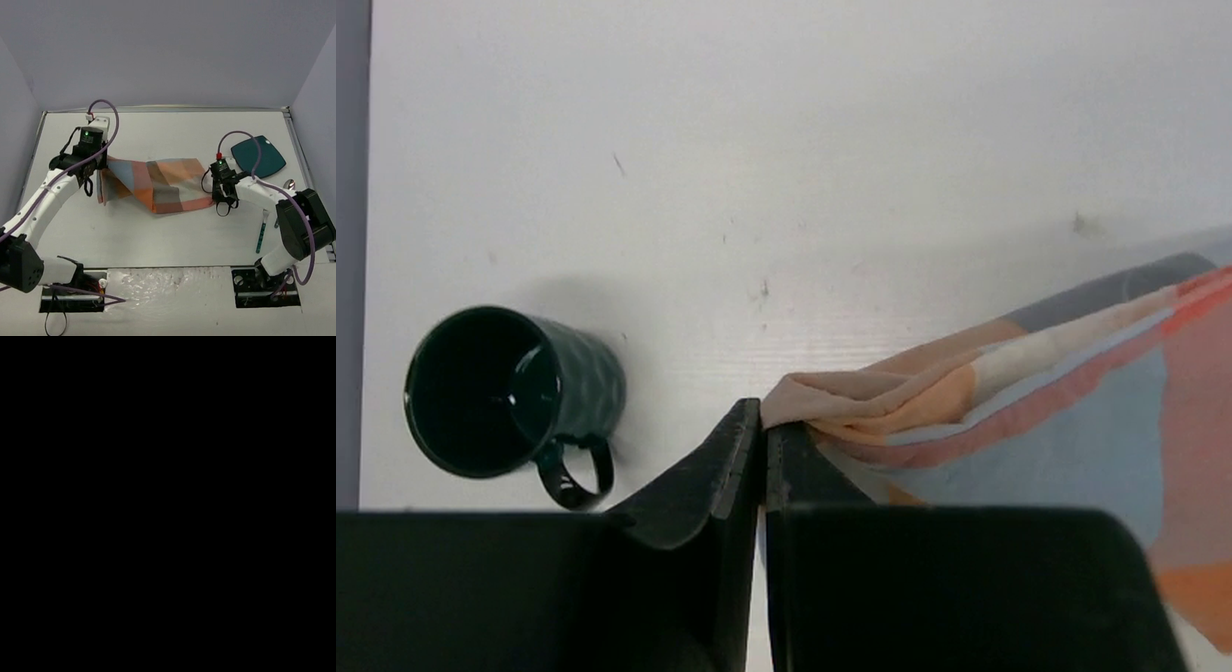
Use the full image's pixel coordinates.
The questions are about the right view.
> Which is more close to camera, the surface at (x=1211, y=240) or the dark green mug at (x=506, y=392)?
The surface at (x=1211, y=240), I think.
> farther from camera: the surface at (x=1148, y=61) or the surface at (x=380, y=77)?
The surface at (x=380, y=77) sits farther back.
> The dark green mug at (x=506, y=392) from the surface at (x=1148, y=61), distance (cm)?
Straight line: 43.8 cm.
